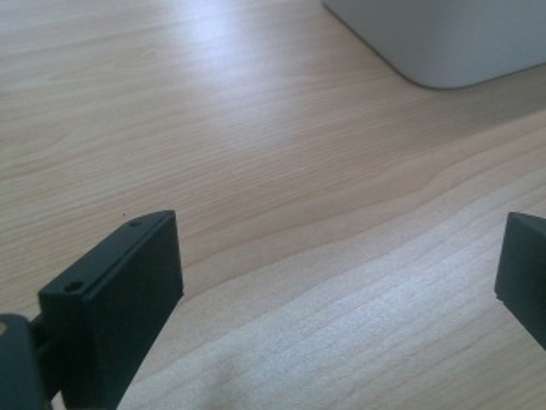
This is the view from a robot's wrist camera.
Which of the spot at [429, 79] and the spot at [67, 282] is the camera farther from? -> spot at [429, 79]
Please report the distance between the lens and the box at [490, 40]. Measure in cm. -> 19.0
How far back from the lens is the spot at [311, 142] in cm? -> 19.4
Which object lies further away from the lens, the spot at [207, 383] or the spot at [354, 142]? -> spot at [354, 142]
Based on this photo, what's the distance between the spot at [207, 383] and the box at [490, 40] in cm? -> 21.4
